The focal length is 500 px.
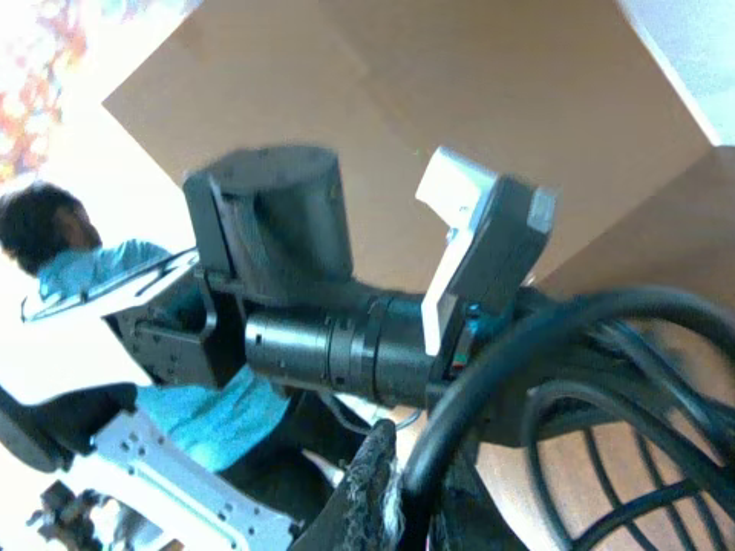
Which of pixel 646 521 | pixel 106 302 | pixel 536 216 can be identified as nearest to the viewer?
pixel 536 216

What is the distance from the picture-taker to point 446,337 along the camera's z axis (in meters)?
0.204

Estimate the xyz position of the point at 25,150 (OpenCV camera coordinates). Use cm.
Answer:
(-163.5, -60.1, 252.9)

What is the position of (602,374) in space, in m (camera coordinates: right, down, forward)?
(0.099, 0.042, 0.200)

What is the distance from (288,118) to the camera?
89.8cm

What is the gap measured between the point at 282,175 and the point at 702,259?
64.2cm

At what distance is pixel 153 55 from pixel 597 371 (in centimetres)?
93.5

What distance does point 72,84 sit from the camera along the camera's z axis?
2428mm

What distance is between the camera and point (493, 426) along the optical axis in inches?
8.79

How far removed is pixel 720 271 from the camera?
1.919ft

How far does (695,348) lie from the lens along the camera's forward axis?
1.710 feet

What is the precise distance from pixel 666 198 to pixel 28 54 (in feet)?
8.993

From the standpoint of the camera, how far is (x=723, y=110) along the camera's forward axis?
29.84 inches

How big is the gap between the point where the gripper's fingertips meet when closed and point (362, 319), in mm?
141

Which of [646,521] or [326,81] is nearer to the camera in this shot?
[646,521]

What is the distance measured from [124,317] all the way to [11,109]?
2.801 m

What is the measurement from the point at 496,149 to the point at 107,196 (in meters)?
2.240

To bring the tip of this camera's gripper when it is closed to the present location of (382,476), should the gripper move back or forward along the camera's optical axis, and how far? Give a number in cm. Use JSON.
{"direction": "back", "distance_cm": 2.3}

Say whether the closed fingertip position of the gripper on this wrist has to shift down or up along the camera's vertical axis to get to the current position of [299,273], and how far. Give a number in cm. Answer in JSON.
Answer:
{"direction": "up", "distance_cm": 3.5}

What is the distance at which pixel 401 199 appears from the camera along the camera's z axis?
921 mm

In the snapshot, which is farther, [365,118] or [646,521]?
[365,118]

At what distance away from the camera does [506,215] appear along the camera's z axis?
0.569 ft

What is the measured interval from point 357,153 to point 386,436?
2.810ft

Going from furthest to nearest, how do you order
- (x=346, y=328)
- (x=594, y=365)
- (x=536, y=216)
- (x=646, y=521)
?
(x=646, y=521), (x=346, y=328), (x=594, y=365), (x=536, y=216)

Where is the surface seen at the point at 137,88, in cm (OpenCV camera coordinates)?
(-40.4, -33.1, 91.2)

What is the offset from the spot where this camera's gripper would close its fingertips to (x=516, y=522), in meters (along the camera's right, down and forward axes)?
(0.152, 0.230, 0.423)

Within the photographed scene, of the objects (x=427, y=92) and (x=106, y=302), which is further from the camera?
(x=427, y=92)
